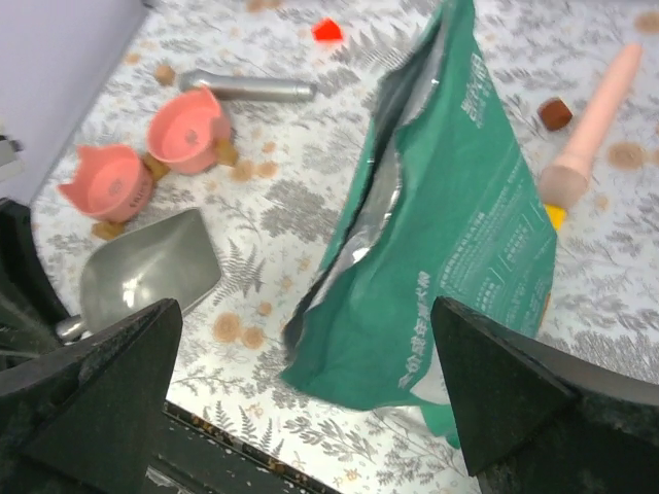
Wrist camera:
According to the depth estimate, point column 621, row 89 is 53.7 centimeters from the camera.
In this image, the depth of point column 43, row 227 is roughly 73.6 centimeters.
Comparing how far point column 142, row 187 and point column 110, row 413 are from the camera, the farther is point column 142, row 187.
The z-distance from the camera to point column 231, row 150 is 65.6 centimeters.
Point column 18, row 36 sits 75.2 centimeters from the camera.
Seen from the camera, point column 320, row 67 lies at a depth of 70.8 centimeters.
